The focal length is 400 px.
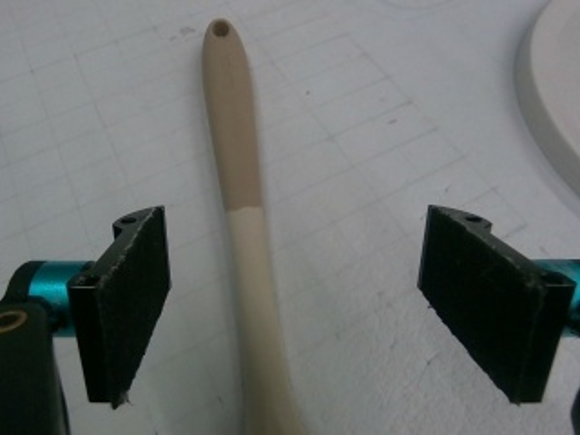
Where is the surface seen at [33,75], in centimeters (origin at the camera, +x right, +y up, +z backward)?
(-14.0, 7.8, -20.2)

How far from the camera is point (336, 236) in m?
0.167

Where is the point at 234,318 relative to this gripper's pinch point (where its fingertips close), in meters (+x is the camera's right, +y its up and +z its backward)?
(-0.019, -0.032, -0.036)

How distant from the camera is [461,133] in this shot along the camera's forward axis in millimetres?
197

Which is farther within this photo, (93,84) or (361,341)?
(93,84)

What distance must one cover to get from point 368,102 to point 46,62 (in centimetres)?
17.8

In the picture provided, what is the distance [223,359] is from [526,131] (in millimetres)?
175

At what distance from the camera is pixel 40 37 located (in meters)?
0.217

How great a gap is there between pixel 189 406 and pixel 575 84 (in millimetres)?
223

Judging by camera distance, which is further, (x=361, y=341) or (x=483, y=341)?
(x=361, y=341)

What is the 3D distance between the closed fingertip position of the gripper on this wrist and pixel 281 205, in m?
0.061

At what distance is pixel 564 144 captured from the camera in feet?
0.605

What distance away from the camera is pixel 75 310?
0.064 meters

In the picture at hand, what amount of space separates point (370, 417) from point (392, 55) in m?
0.180

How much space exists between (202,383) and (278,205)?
78 mm

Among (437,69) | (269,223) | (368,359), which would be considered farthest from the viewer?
(437,69)

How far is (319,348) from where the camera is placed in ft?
0.479

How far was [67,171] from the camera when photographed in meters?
0.175

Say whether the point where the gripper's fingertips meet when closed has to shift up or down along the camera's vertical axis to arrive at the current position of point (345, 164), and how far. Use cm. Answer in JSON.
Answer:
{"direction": "up", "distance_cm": 3.1}

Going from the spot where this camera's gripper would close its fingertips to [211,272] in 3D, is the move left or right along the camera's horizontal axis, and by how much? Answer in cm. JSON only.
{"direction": "left", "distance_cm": 3.0}

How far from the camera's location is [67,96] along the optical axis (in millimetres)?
196

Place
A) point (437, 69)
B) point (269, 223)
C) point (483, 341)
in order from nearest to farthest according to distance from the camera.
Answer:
point (483, 341)
point (269, 223)
point (437, 69)

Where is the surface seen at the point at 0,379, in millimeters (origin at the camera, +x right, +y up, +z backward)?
(-38, -21, -48)

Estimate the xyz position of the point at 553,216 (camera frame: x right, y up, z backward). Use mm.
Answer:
(111, 0, -178)

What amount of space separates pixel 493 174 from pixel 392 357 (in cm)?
9.7

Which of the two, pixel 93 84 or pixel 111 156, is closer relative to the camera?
pixel 111 156

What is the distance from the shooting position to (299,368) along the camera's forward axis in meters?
0.142
